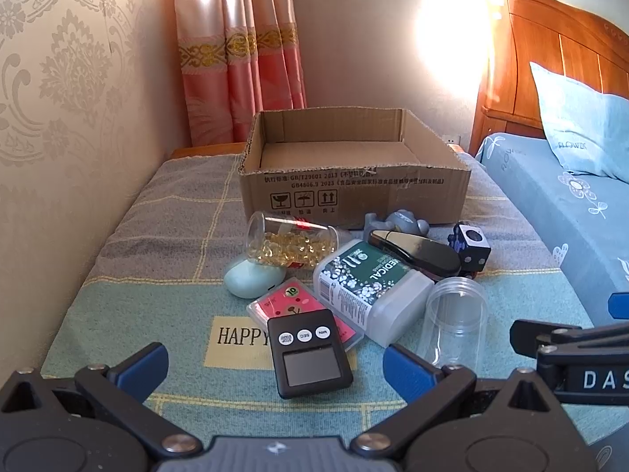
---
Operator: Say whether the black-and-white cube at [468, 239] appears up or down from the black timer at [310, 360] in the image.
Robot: Up.
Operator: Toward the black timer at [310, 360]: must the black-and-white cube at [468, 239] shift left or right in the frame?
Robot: Left.
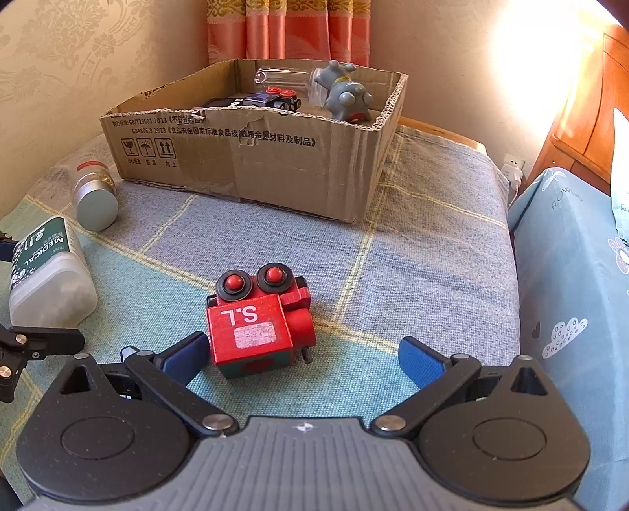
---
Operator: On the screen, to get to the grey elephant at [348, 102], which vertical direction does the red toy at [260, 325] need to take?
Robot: Up.
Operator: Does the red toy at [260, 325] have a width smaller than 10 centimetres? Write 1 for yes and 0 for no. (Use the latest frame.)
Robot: 1
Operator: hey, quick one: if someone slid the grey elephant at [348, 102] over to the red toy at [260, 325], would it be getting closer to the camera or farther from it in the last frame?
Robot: Closer.
